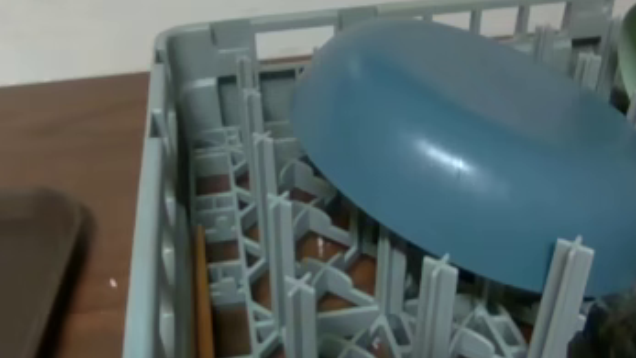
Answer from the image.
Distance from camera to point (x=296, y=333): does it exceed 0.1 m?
Yes.

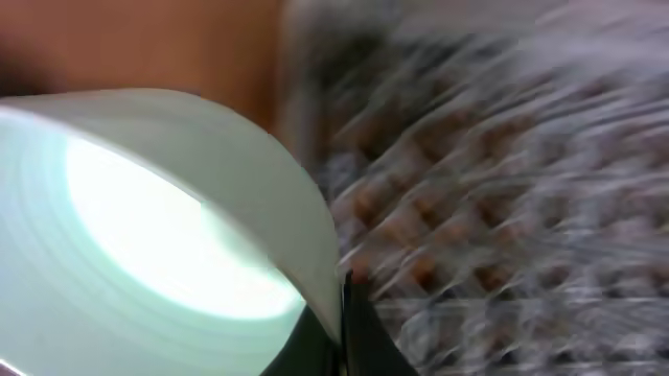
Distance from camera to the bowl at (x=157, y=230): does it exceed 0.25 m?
No.

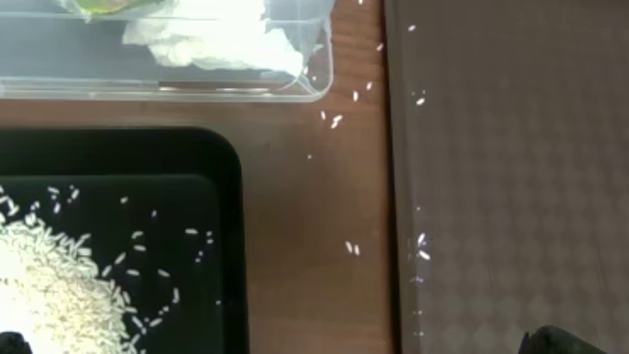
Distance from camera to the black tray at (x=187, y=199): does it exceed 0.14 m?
Yes.

